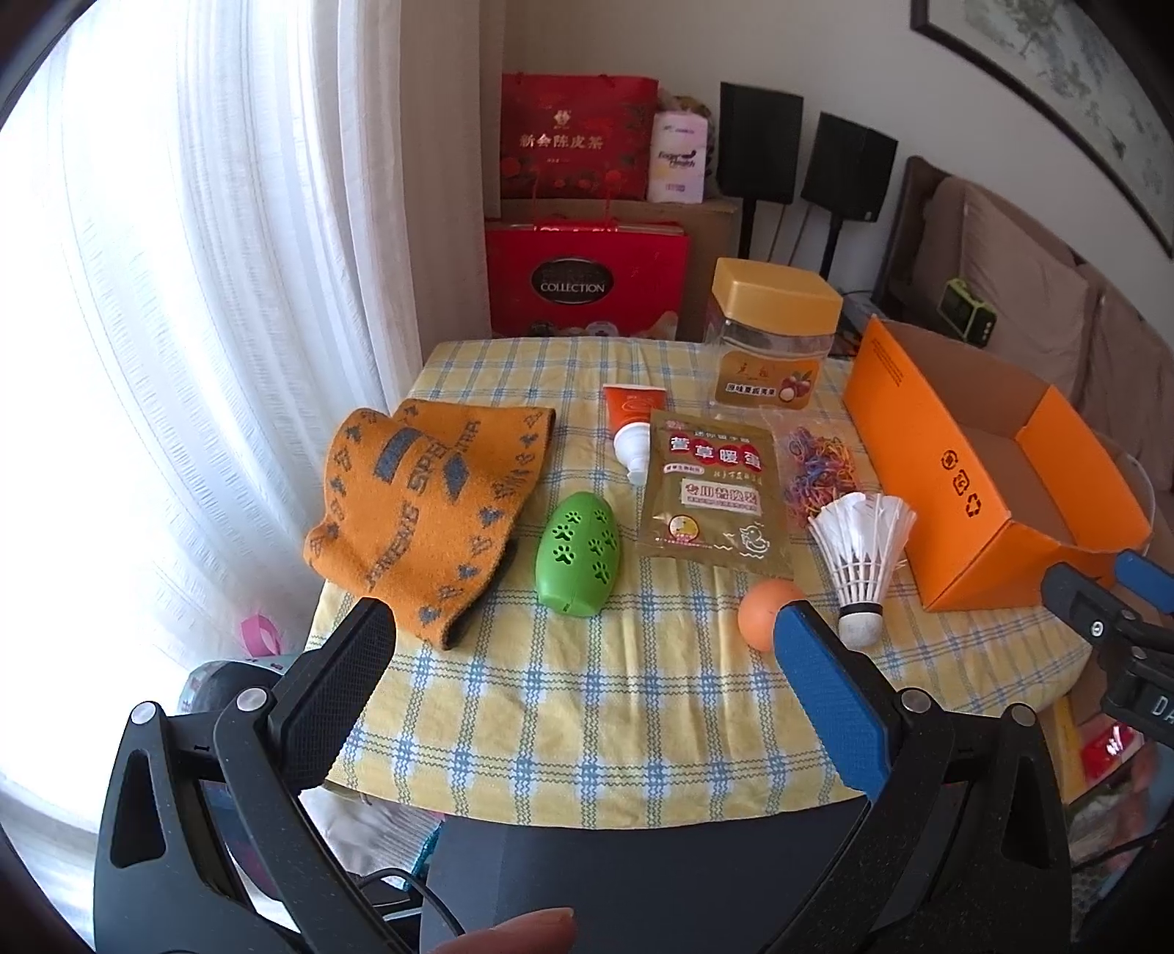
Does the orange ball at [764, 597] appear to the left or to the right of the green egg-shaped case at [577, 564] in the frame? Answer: right
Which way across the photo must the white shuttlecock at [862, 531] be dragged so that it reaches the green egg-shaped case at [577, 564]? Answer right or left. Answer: left
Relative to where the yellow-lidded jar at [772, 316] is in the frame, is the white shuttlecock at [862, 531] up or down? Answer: down
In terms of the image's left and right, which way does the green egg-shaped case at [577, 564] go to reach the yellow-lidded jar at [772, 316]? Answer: right
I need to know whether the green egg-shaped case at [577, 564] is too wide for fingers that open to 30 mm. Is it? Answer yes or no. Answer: yes
